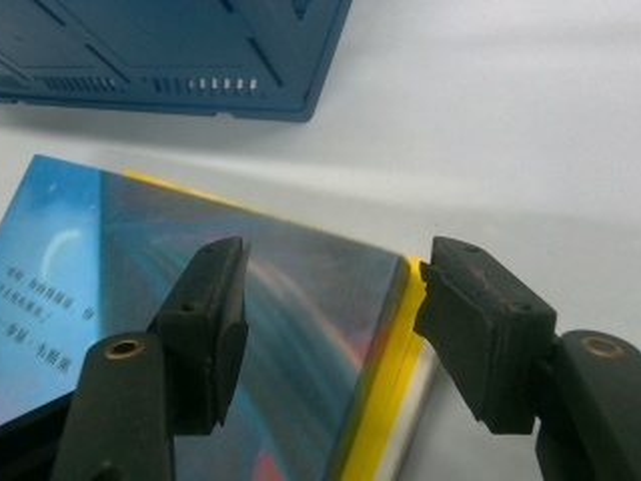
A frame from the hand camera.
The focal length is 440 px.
**Question:** please estimate depth for the spot at pixel (107, 161)
**Answer:** Approximately 21.7 cm.

**Question:** What's the z-distance of the spot at pixel (623, 393) from the camera?
**Answer:** Approximately 5.8 cm.

**Question:** Depth to the spot at pixel (117, 229), please.
**Answer:** Approximately 14.7 cm.

**Question:** Nearer to camera: the spot at pixel (287, 343), or the spot at pixel (553, 63)?
**Answer:** The spot at pixel (287, 343).

**Question:** distance from camera to the spot at pixel (19, 79)?
**Answer:** Approximately 23.1 cm.

**Question:** distance from camera to the spot at pixel (457, 259)?
**Answer:** Approximately 8.9 cm.

